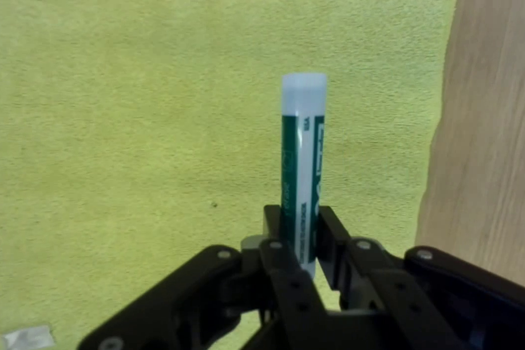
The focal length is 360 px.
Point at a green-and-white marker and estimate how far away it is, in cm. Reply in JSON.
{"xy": [303, 84], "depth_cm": 14.1}
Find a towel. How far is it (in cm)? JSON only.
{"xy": [127, 87], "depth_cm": 24.2}
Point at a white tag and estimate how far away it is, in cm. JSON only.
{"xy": [28, 339], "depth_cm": 27.8}
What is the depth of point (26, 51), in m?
0.234
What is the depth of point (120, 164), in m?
0.253
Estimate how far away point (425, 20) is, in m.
0.243
